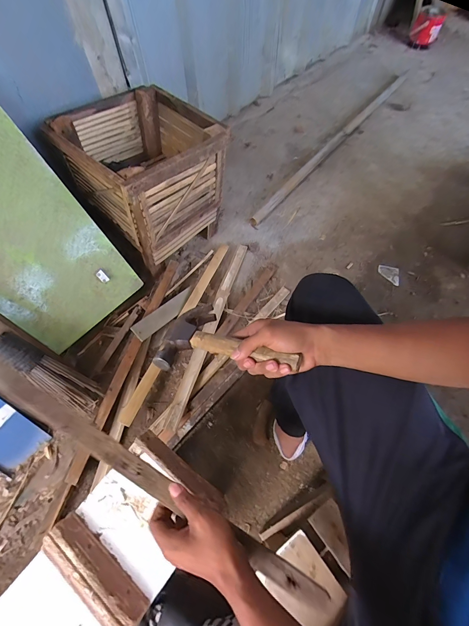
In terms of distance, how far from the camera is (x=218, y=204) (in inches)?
38.48

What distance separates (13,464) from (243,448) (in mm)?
591

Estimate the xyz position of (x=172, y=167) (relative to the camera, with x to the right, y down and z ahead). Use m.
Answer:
(-0.148, -0.347, 0.704)

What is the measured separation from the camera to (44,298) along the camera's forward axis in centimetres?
77.7

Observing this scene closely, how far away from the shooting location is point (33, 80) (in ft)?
2.493

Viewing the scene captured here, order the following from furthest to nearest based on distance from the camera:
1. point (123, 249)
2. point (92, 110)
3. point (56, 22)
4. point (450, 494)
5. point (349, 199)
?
point (349, 199) → point (123, 249) → point (92, 110) → point (56, 22) → point (450, 494)

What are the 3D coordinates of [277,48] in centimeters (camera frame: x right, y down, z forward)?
(16.3, -101.6, 113.1)

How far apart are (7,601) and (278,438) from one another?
1.763 feet

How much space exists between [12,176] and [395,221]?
48.97 inches

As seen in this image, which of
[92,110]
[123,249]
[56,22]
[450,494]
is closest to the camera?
[450,494]

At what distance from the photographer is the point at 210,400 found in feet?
2.717

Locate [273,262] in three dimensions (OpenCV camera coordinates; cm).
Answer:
(14.2, -18.1, 106.8)

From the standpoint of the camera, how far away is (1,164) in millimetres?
681

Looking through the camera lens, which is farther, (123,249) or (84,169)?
(123,249)

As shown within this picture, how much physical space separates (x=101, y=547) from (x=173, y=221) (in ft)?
2.435

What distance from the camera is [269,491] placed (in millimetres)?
752

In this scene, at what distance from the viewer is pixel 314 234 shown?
115.9 centimetres

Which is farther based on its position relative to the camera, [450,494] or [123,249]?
[123,249]

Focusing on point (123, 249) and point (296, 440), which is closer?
point (296, 440)

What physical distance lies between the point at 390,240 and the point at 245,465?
95.8 centimetres

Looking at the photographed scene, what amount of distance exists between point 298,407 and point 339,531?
0.709 feet

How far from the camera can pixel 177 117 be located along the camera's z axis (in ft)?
2.812

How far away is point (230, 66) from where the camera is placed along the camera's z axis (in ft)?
3.518
